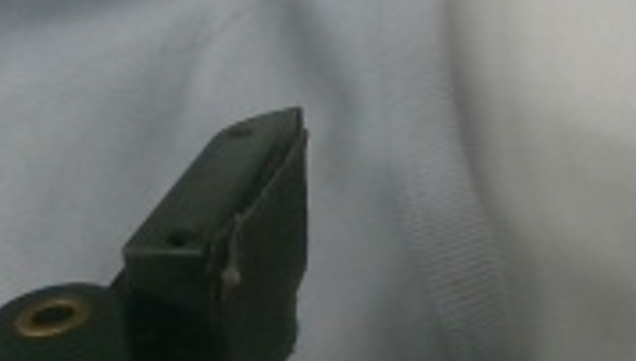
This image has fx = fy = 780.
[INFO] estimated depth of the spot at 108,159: 17.9 cm
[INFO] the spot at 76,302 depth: 7.0 cm
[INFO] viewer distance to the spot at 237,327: 7.8 cm
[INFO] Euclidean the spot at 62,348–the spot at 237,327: 1.8 cm
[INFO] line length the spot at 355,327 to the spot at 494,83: 6.2 cm
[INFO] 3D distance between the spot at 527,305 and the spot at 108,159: 9.5 cm
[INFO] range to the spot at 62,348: 6.5 cm
